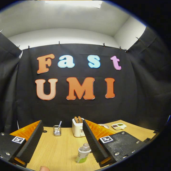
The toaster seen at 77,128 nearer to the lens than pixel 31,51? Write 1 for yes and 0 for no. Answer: 1
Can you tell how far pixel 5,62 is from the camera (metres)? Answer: 0.565 m
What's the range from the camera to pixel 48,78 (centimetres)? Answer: 90.9 cm
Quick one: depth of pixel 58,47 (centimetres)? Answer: 108.3 cm
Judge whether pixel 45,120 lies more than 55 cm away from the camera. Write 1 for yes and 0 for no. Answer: 1
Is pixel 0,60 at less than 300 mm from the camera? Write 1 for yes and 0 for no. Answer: 0
